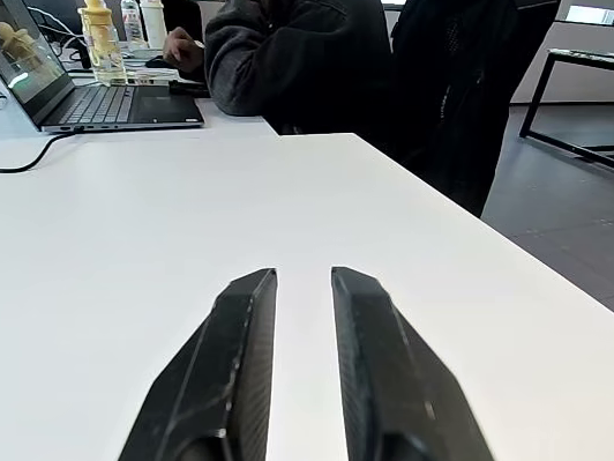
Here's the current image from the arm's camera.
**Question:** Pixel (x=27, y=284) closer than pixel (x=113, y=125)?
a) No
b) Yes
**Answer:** b)

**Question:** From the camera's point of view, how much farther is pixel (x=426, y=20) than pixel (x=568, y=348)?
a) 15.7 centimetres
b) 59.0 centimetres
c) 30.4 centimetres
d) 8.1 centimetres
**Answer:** b)

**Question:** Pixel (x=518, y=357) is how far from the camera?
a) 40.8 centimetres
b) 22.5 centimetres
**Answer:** b)

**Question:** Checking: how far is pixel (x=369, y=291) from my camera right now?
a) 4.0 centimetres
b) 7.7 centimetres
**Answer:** b)

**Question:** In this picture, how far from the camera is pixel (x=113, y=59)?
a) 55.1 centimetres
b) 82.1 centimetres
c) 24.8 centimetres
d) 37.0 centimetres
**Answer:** b)

